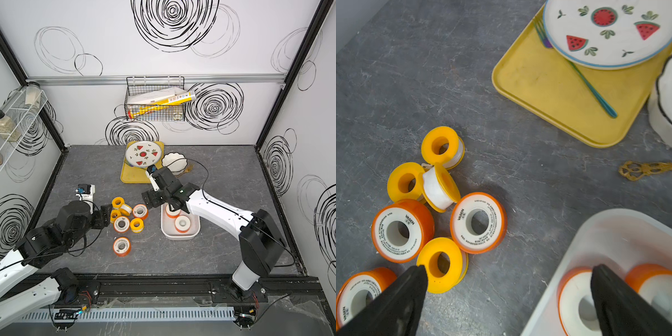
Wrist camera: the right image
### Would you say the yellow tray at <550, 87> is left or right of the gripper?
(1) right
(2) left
1

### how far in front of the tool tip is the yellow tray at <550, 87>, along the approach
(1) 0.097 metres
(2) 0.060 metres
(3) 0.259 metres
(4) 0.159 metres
3

